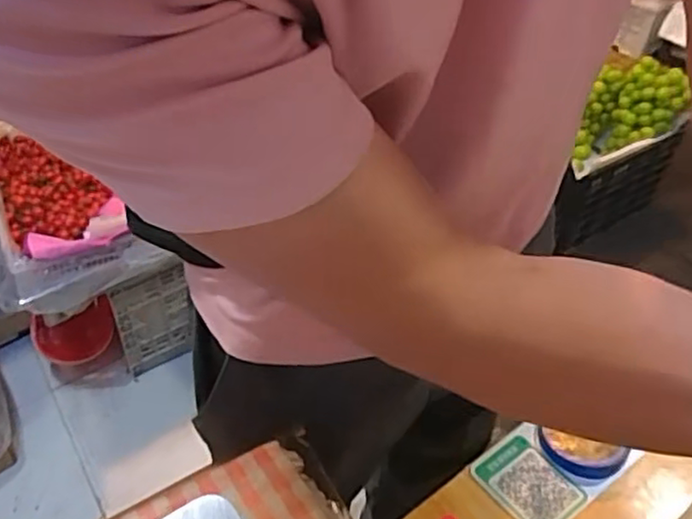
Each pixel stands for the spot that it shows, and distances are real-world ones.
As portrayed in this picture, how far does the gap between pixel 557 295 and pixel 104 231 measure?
0.882 meters

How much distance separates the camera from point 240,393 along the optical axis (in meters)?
0.505

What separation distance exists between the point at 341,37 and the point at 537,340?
154mm

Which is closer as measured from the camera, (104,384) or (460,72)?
(460,72)

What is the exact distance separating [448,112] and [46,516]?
1.317 m

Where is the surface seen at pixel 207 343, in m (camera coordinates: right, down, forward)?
(-0.123, 0.074, 0.567)

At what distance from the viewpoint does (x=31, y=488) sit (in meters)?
1.328

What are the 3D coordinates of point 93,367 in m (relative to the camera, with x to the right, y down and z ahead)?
(-0.602, 0.258, 1.501)

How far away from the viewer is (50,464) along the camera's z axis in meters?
1.365

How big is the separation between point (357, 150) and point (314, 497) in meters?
0.300

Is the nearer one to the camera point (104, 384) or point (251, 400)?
point (251, 400)

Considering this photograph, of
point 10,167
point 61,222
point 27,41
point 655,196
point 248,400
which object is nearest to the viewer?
point 27,41

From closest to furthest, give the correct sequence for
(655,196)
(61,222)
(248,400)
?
(248,400) < (61,222) < (655,196)

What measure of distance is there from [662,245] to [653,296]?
62.92 inches

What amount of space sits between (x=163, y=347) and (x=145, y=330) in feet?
0.262

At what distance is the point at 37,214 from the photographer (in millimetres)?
1142

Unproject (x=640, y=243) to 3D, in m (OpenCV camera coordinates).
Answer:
(0.783, -0.051, 1.910)

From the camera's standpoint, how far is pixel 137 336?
140.3 cm

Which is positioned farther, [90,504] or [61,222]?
[90,504]

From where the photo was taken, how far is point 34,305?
1057mm

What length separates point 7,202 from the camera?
1.146m

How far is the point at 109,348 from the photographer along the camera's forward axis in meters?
1.506

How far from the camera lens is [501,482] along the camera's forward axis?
2.190 ft
